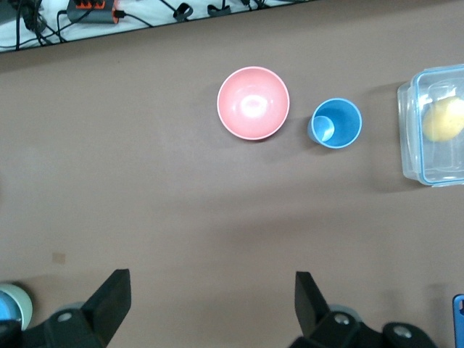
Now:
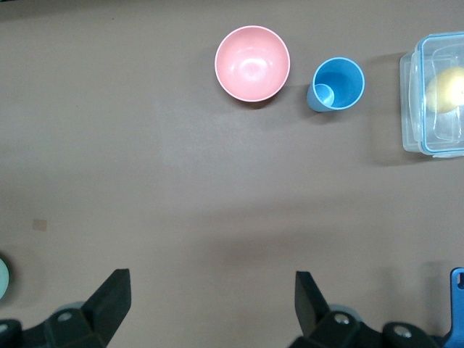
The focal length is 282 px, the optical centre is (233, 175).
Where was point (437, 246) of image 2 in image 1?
[440, 269]
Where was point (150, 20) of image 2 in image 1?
[154, 62]
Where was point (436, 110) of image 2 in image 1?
[433, 142]
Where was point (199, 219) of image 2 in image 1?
[208, 249]
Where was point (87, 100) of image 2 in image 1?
[98, 140]
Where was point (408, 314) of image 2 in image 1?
hidden
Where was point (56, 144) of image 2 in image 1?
[70, 182]
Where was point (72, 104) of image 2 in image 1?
[84, 144]
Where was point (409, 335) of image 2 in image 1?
on the gripper
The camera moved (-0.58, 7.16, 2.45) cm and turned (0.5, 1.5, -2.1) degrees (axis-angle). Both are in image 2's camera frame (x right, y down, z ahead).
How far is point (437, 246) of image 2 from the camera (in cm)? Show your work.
Same point in image 1: (440, 269)
Lens distortion: small
With the camera's turn undone = (440, 269) rotated by (-0.5, -1.5, 2.1) degrees = (426, 277)
Disparity in y = 277 − 246 = 31 px
Pixels from centre = 277 − 175 = 102 px
Depth = (focal length × move down − pixels from centre × move ahead) ÷ disparity = (282 × 7.16 − 102 × 2.45) ÷ 31 = (2019.12 − 249.9) ÷ 31 = 1769.22 ÷ 31 = 57.1 cm
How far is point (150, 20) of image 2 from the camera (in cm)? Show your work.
Same point in image 1: (154, 62)
Lens distortion: small
With the camera's turn undone = (154, 62) rotated by (-0.5, -1.5, 2.1) degrees = (150, 61)
Disparity in y = 61 − 20 = 41 px
Pixels from centre = 61 − 175 = -114 px
Depth = (focal length × move down − pixels from centre × move ahead) ÷ disparity = (282 × 7.16 − (-114) × 2.45) ÷ 41 = (2019.12 − (-279.3)) ÷ 41 = 2298.42 ÷ 41 = 56.1 cm
